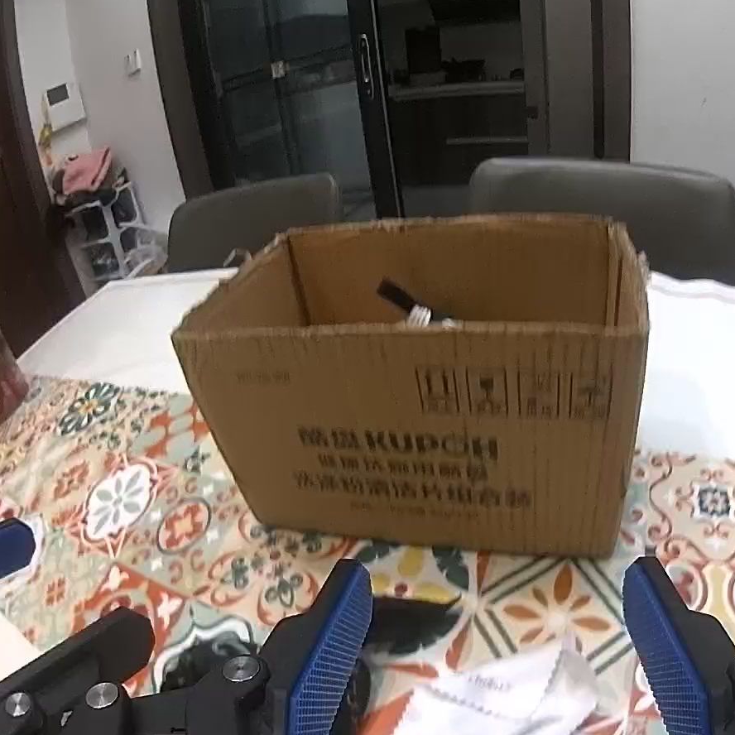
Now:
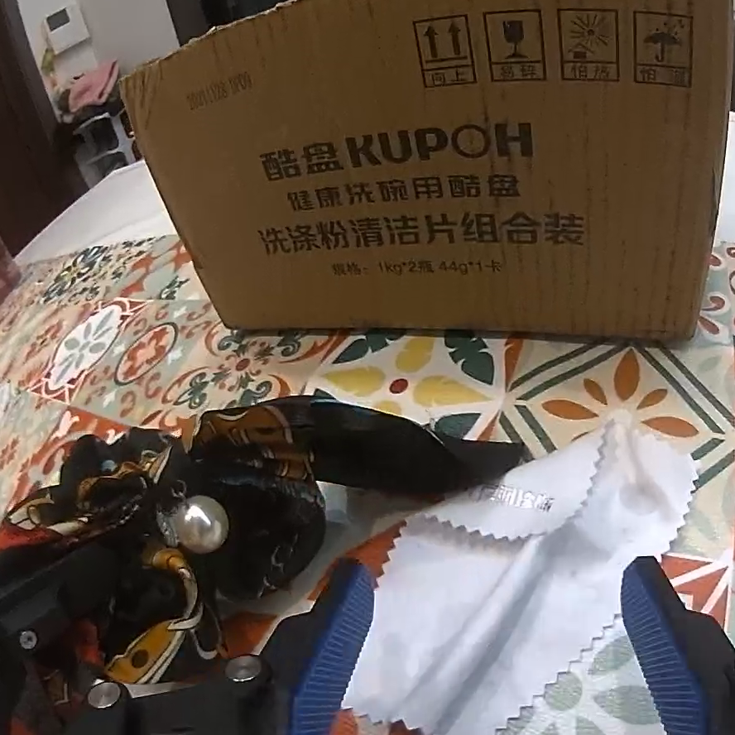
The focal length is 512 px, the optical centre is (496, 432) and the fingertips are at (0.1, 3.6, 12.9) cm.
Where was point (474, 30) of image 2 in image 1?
[459, 378]
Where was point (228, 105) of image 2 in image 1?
[270, 388]
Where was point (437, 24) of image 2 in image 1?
[432, 371]
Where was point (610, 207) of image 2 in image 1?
[551, 488]
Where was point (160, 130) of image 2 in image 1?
[212, 389]
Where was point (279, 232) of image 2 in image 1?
[309, 476]
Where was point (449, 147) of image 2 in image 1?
[440, 448]
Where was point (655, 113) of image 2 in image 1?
[583, 436]
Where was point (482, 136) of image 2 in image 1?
[463, 444]
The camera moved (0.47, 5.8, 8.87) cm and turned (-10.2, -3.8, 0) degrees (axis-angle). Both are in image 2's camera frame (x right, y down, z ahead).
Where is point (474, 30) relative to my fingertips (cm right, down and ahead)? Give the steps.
Same point in image 1: (459, 378)
Lens distortion: too large to triangulate
Depth by eye ≈ 11.4 cm
Right of the camera ≈ -0.6 cm
Down from the camera ≈ -11.7 cm
From the fingertips = (right, down, depth) - fingertips = (-0.6, -11.7, 11.4) - (0.1, 3.6, 12.9) = (-0.7, -15.3, -1.5) cm
Between the fingers? no
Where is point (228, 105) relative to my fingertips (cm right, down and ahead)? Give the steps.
Same point in image 1: (270, 388)
Lens distortion: too large to triangulate
Depth by eye ≈ 13.9 cm
Right of the camera ≈ -9.8 cm
Down from the camera ≈ -11.9 cm
From the fingertips = (right, down, depth) - fingertips = (-9.8, -11.9, 13.9) - (0.1, 3.6, 12.9) = (-9.9, -15.5, 1.0) cm
Between the fingers? no
